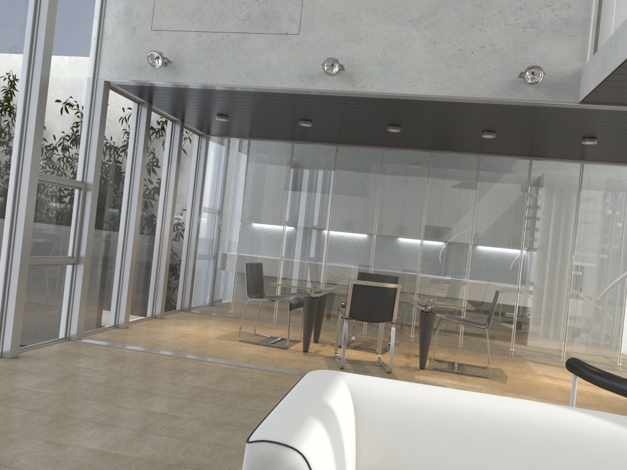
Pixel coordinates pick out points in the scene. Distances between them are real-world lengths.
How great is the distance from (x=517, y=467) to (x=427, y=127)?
4.69m

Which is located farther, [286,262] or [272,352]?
[286,262]

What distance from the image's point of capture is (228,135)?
26.5 ft

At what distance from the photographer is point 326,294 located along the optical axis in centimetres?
676

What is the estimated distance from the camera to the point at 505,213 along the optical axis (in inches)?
291

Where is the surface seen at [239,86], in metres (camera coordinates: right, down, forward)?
(-0.72, -1.44, 5.28)

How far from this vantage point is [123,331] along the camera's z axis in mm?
6282

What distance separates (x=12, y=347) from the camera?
4660 mm

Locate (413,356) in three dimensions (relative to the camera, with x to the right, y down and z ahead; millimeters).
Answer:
(1215, 1475, 6591)

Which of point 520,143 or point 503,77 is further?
point 520,143

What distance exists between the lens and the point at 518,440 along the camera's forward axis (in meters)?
2.07

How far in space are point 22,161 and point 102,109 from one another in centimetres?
118

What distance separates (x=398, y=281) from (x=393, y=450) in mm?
5584

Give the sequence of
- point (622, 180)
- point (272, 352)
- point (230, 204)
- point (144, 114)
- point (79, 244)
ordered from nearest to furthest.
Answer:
point (79, 244) < point (272, 352) < point (144, 114) < point (622, 180) < point (230, 204)

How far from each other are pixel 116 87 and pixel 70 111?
774 millimetres

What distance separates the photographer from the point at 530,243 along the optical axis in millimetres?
7315

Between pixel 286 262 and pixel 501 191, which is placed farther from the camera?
pixel 286 262

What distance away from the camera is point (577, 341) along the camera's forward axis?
23.6ft

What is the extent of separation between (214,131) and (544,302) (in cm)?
518

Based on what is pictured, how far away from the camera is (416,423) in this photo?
2149 millimetres

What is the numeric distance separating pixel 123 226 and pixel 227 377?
2616 millimetres

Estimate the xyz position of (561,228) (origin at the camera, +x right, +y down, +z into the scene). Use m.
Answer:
(3.33, -0.09, 7.28)

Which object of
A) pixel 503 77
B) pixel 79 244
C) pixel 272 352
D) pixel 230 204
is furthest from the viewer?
pixel 230 204
